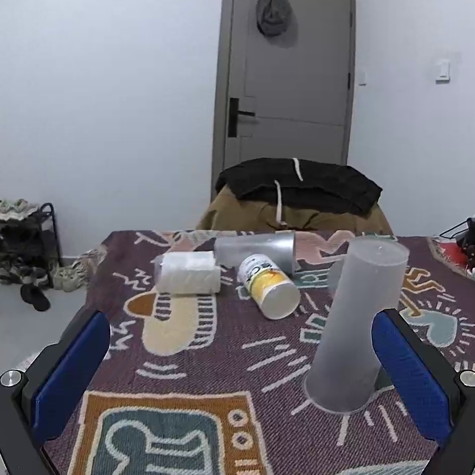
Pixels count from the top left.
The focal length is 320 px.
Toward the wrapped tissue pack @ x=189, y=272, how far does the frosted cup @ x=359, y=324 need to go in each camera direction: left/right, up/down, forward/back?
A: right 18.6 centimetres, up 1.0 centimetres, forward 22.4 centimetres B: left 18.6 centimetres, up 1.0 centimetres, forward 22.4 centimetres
B: left 18.6 centimetres, up 1.0 centimetres, forward 22.4 centimetres
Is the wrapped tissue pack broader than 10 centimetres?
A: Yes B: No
B: No
